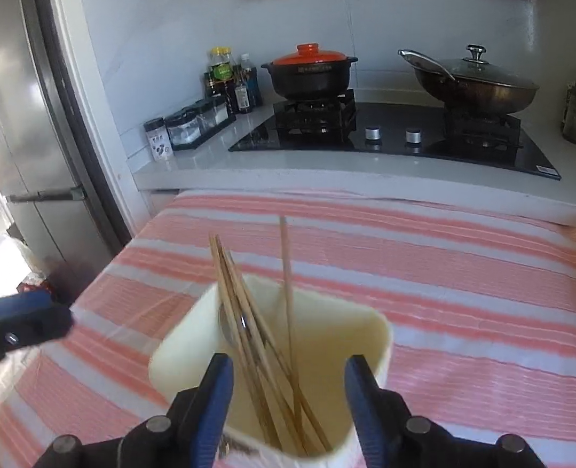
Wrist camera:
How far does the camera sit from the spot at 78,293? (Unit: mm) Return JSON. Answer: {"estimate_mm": 1338}
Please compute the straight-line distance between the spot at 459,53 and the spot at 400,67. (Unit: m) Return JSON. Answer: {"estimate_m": 0.207}
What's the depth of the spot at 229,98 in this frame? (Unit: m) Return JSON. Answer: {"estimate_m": 1.024}
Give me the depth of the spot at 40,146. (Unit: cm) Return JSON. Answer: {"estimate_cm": 77.0}
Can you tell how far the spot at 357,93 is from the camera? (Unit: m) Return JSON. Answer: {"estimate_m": 1.019}
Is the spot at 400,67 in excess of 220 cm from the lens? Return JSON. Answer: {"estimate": false}
